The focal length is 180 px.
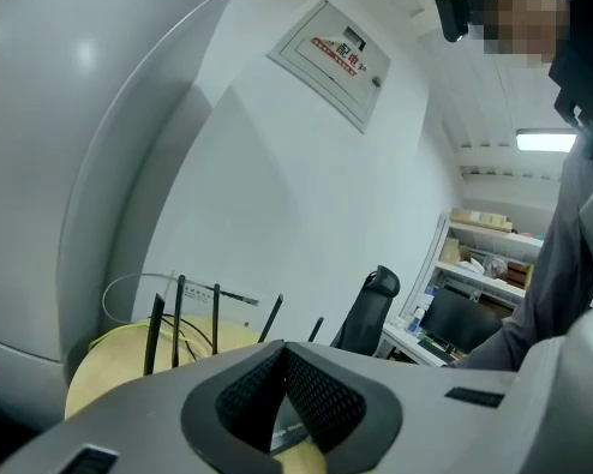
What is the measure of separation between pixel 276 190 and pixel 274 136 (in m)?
0.180

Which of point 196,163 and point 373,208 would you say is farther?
point 373,208

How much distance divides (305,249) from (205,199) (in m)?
0.388

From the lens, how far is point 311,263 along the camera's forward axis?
70.9 cm

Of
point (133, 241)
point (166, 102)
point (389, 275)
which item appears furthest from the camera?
point (389, 275)

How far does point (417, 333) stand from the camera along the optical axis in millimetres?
1293

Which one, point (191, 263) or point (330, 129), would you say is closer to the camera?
point (191, 263)

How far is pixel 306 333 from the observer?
0.774 metres

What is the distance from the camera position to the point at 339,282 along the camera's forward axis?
795 mm

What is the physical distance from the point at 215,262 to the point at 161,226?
19.9cm

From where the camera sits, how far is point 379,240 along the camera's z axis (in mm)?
867

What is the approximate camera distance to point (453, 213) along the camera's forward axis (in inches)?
60.91

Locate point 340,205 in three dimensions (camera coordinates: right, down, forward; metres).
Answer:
(0.176, -0.127, 0.719)

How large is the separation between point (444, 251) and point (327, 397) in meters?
2.111

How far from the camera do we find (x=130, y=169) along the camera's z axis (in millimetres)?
426

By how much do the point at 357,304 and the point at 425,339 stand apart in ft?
2.832

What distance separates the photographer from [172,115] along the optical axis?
0.549m

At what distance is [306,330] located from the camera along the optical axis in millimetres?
771

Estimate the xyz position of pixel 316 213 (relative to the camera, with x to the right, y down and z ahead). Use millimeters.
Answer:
(74, -91, 678)

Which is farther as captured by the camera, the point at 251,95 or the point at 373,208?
the point at 373,208

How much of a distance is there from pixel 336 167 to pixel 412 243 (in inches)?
47.62

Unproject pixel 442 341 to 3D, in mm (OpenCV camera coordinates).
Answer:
(1238, 850, 1146)

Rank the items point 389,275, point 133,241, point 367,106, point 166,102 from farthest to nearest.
point 389,275 > point 367,106 > point 133,241 > point 166,102
